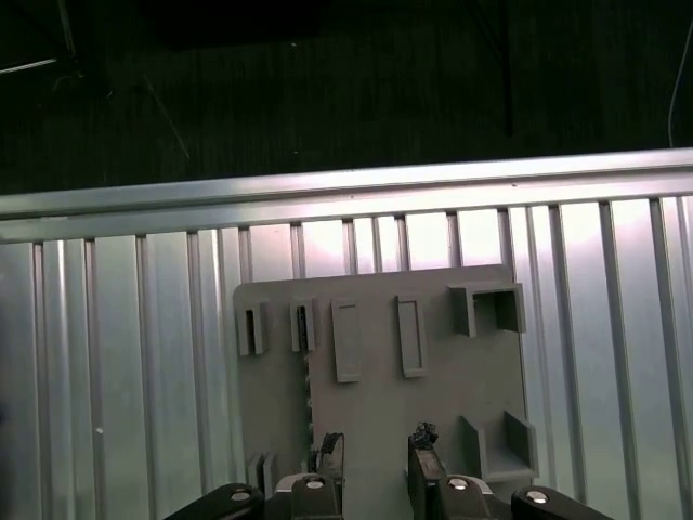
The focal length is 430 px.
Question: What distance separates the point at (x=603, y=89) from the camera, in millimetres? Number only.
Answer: 1152

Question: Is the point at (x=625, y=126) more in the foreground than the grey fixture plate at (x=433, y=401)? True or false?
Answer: False

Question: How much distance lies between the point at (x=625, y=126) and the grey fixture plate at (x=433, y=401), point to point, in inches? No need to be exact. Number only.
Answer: 46

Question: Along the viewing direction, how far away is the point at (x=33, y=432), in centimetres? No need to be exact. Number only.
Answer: 32

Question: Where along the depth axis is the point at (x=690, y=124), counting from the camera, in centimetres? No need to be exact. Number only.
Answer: 115

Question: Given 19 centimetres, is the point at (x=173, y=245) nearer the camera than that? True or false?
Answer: False

